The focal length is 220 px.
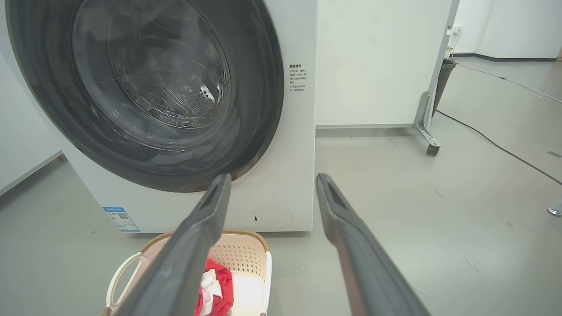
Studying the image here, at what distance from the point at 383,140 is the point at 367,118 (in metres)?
0.162

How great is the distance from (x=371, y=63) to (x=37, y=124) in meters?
1.487

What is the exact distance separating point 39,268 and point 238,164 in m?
0.737

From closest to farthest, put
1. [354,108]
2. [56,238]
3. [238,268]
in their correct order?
[238,268] < [56,238] < [354,108]

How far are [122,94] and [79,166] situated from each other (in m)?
0.213

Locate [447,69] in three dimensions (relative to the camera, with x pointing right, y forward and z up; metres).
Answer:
(0.869, 1.107, 0.551)

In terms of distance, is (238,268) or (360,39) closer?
(238,268)

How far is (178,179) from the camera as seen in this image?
486mm

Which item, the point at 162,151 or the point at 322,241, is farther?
the point at 322,241

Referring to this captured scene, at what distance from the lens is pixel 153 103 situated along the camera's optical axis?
1.603ft

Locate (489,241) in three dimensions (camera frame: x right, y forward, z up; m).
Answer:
(0.585, 0.586, -0.189)

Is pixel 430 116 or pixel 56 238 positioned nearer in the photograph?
pixel 56 238

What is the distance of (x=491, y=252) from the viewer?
559 mm

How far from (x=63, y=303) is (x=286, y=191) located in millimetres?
643

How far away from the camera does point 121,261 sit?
0.627m

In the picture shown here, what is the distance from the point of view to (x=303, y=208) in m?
0.577

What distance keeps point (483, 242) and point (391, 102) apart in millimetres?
675

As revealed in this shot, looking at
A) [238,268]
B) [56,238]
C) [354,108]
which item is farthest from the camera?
[354,108]

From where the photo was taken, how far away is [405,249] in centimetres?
59.1

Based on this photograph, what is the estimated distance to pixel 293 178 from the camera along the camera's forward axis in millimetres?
521

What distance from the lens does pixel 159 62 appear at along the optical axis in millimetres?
443

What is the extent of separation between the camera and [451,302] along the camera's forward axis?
0.471m

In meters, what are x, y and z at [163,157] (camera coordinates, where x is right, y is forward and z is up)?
(-0.258, 0.477, 0.038)
